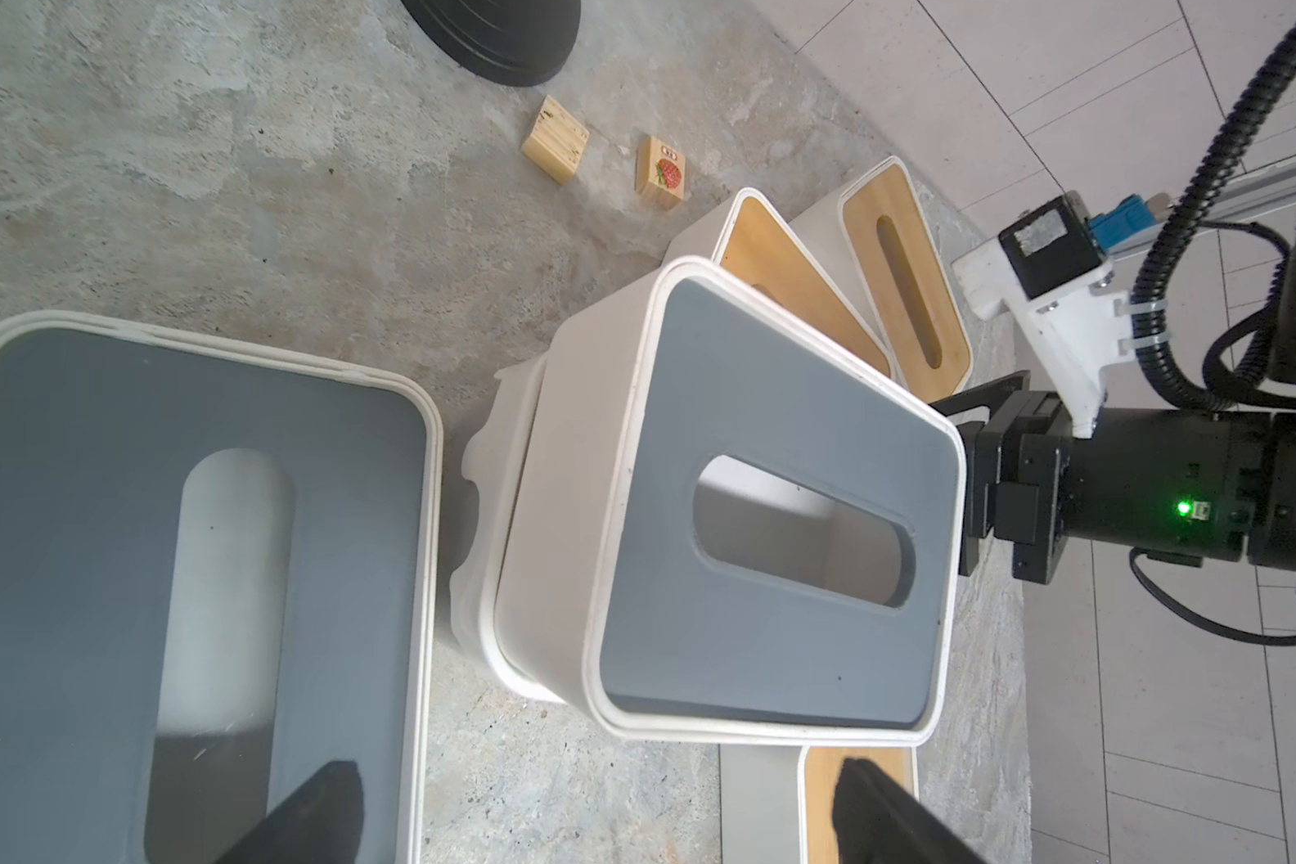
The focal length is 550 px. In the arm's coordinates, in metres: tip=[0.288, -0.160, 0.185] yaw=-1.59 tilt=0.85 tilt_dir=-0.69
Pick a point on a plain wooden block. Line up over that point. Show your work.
Plain wooden block: pixel (557, 139)
Spot straight below the gripper: (405, 668)
Error right in the image ≈ 0.076 m
Error up in the image ≈ 0.246 m
Image right, in the arm's axes = (cos(yaw), sin(yaw)) = (cos(-1.59), sin(-1.59)) = (-0.019, -1.000)
Image up, in the arm's axes = (-sin(yaw), cos(yaw)) = (1.000, -0.019)
Move = error right * image right + error up * image up = 0.076 * (-0.019, -1.000) + 0.246 * (1.000, -0.019) = (0.245, -0.081) m
New position = tip + move = (0.288, -0.160) + (0.245, -0.081) = (0.533, -0.241) m
Length of the move = sqrt(0.245^2 + (-0.081)^2) = 0.258 m
Already lined up (within 0.02 m)? 0.258 >= 0.02, so no
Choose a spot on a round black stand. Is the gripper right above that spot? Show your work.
Round black stand: pixel (497, 2)
Spot straight below the gripper: (405, 668)
Error right in the image ≈ 0.039 m
Error up in the image ≈ 0.301 m
Image right, in the arm's axes = (cos(yaw), sin(yaw)) = (cos(-1.59), sin(-1.59)) = (-0.019, -1.000)
Image up, in the arm's axes = (-sin(yaw), cos(yaw)) = (1.000, -0.019)
Move = error right * image right + error up * image up = 0.039 * (-0.019, -1.000) + 0.301 * (1.000, -0.019) = (0.300, -0.045) m
New position = tip + move = (0.288, -0.160) + (0.300, -0.045) = (0.588, -0.205) m
Length of the move = sqrt(0.300^2 + (-0.045)^2) = 0.303 m
Lined up (within 0.02 m)? 0.303 >= 0.02, so no
